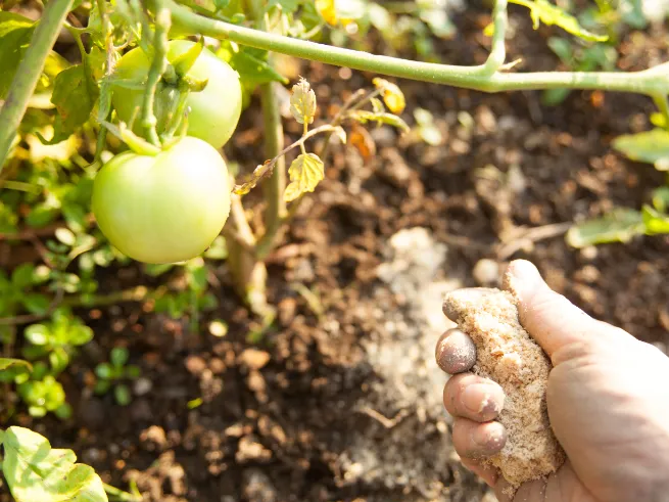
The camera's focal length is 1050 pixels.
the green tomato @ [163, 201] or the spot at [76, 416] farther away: The spot at [76, 416]
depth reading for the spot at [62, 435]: 75 centimeters
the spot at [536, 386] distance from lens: 63 centimeters
